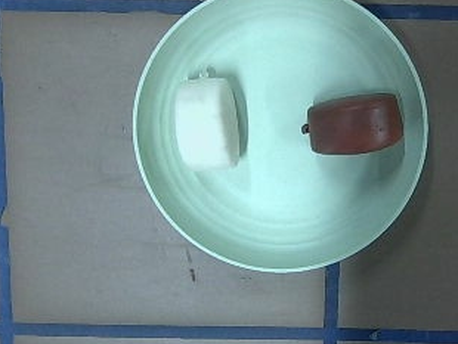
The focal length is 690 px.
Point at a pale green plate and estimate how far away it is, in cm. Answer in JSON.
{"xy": [294, 46], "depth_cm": 47.4}
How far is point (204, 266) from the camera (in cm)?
50.3
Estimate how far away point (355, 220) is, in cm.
48.6
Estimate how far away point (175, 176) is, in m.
0.479
